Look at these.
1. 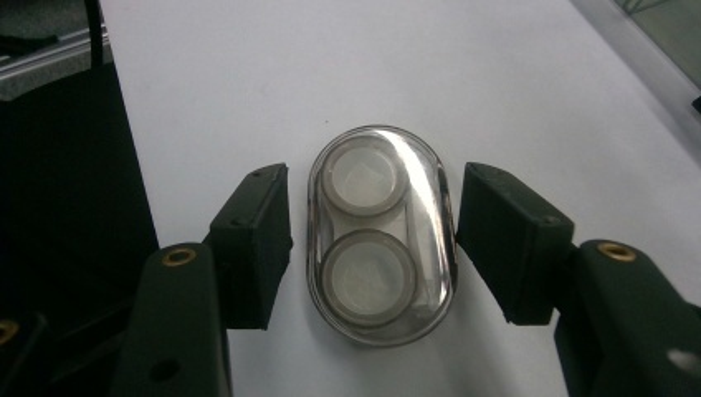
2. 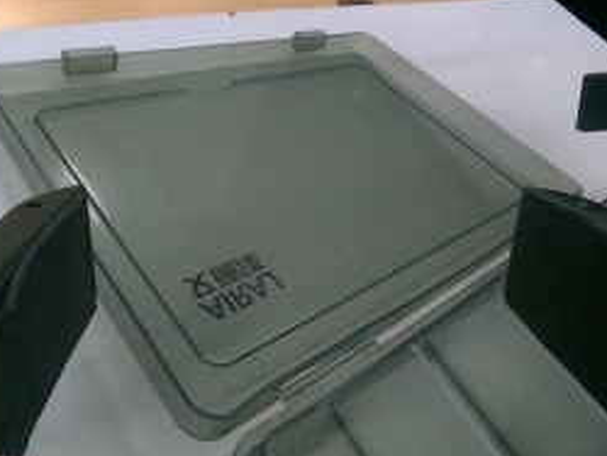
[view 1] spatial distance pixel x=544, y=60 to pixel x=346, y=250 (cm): 10.9
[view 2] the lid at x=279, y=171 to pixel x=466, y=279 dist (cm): 8.5
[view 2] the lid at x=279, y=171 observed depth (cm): 20.7
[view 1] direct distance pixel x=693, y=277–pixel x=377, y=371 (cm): 9.8
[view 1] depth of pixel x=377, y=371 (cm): 10.2
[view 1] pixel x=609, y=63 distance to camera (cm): 13.6
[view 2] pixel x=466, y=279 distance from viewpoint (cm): 21.6
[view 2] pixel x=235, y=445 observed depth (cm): 13.8
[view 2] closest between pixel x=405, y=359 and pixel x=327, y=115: pixel x=405, y=359
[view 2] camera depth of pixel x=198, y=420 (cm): 13.4
